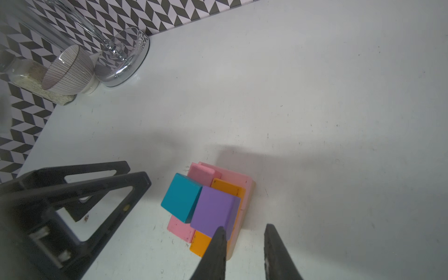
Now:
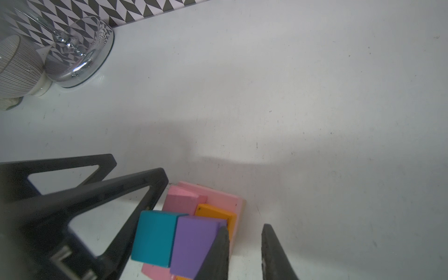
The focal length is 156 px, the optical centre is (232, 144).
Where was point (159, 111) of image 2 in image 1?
[184, 106]
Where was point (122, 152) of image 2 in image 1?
[152, 139]
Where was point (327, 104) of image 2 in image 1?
[335, 100]
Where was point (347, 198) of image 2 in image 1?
[349, 184]
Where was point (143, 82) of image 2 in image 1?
[171, 81]
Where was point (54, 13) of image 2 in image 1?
[104, 26]
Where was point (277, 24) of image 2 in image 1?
[292, 29]
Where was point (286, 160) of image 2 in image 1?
[294, 149]
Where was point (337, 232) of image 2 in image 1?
[337, 214]
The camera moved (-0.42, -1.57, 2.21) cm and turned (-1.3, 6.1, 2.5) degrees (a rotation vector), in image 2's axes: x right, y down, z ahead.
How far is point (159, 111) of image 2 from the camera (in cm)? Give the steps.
Same point in image 1: (184, 106)
Lens distortion: small
Without the rotation = (184, 106) rotated by (1.3, -6.1, -2.5) degrees = (163, 103)
Parallax in y = 103 - 111 = -8 px, too small to triangulate
Depth by eye ≈ 20.9 cm
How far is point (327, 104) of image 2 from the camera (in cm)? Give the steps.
Same point in image 1: (335, 100)
Lens distortion: small
Without the rotation = (335, 100) rotated by (1.3, -6.1, -2.5) degrees = (311, 95)
Parallax in x = 311 - 327 = -16 px
Pixels from centre = 311 - 232 = 79 px
Depth = (focal length × move right - pixels from centre × move ahead) / parallax = (156 × (-0.42) - 79 × 2.21) / (-16) = (-65.52 - 174.59) / (-16) = -240.11 / (-16) = 15.0 cm
